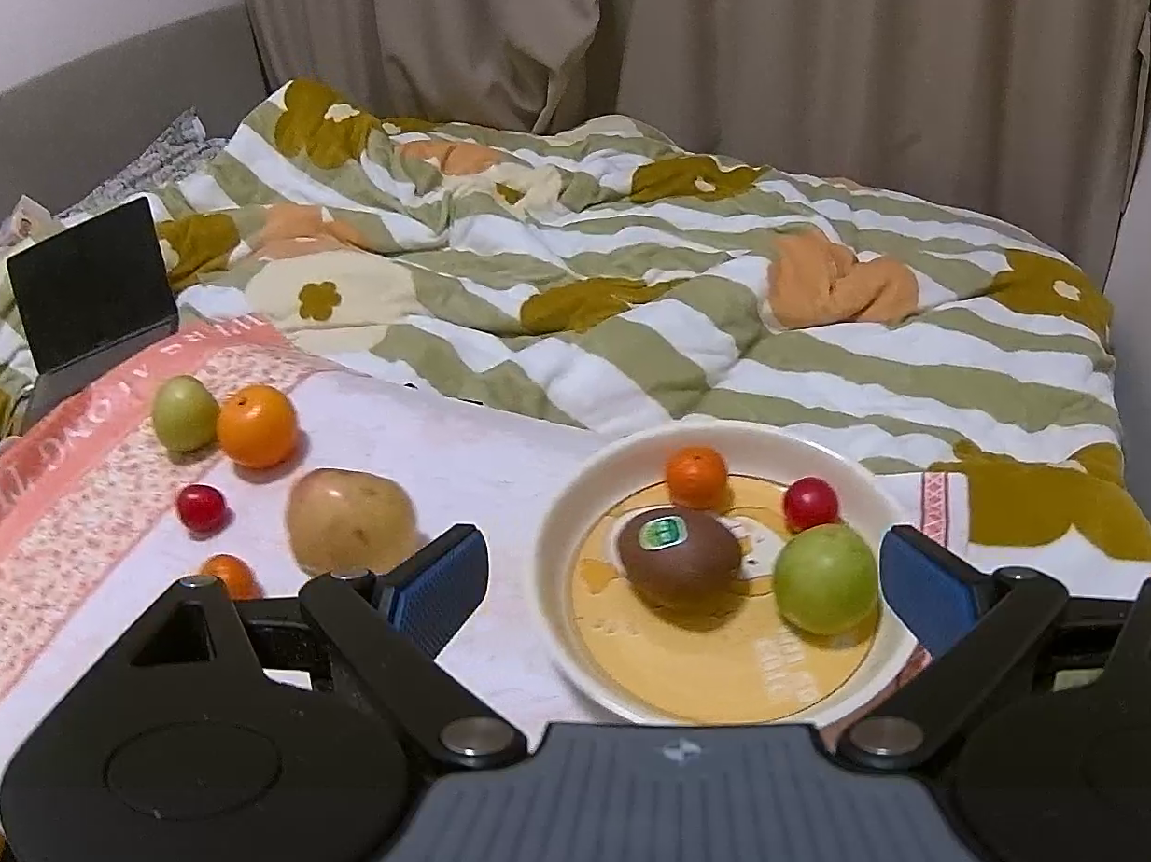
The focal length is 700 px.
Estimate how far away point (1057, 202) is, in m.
1.293
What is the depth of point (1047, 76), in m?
1.161
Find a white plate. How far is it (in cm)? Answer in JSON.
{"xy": [568, 515], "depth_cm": 36.7}
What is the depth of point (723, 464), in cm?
39.1
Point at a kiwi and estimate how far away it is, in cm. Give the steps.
Pixel: (677, 557)
Edges: (618, 560), (741, 560)
Span in the image = 741 − 618 = 123 px
Actual span ≈ 6.0 cm
Depth = focal length × actual span ÷ span in the image = 700 × 6.0 ÷ 123 = 34.1 cm
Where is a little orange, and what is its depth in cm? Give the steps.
Pixel: (695, 475)
Edges: (665, 479), (728, 479)
Span in the image = 728 − 665 = 63 px
Actual span ≈ 3.5 cm
Depth = focal length × actual span ÷ span in the image = 700 × 3.5 ÷ 63 = 38.9 cm
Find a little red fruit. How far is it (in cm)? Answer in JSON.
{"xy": [810, 503], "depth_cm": 37.2}
